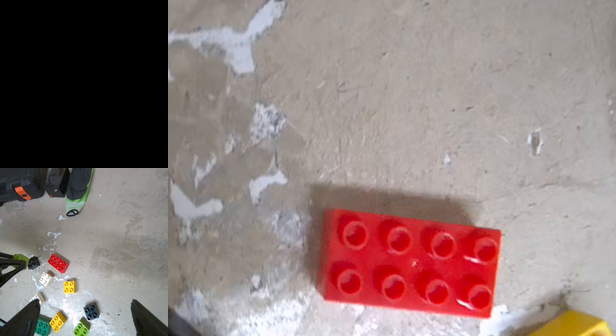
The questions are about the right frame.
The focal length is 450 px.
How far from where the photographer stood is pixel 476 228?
181mm

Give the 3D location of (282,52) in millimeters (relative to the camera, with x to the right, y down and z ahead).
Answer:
(-44, -42, 179)

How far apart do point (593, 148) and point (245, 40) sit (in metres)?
0.150

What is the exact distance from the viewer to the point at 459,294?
0.175 meters

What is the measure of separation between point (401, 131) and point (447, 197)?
3.2cm

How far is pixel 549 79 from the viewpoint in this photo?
215 millimetres

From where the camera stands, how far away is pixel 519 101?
210 mm

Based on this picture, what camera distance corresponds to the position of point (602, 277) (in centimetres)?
21.8

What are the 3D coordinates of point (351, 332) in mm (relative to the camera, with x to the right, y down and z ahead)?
(-17, 63, 181)

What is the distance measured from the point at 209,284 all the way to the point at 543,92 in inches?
6.12

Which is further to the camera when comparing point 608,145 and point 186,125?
point 608,145

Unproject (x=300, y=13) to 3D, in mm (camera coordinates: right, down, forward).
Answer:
(-38, -56, 183)

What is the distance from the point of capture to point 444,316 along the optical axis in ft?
0.636

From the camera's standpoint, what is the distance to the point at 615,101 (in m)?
0.224

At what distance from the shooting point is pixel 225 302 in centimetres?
16.5

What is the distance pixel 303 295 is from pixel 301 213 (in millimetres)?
31

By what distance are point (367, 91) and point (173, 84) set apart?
0.077 metres

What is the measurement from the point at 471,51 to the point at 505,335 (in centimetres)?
11.1

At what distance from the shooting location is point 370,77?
19.0 cm

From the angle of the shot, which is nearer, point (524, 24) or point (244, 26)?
point (244, 26)
